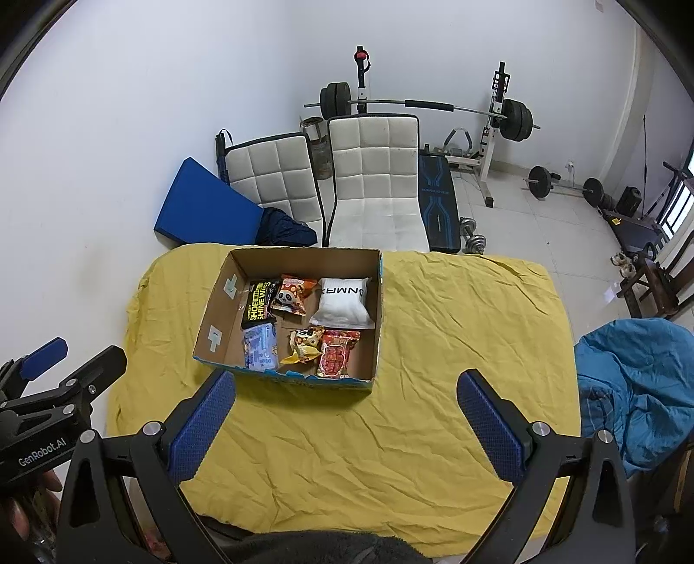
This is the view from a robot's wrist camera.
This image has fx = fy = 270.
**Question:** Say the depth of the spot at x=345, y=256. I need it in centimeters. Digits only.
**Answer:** 55.1

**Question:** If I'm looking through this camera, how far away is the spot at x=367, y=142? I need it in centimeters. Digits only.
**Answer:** 107.2

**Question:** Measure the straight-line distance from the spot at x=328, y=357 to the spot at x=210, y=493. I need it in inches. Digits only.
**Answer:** 15.5

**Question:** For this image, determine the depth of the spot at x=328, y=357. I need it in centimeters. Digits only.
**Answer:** 50.8

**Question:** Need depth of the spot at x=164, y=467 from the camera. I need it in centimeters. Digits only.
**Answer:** 5.0

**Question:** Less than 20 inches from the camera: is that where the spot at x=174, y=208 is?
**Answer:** no

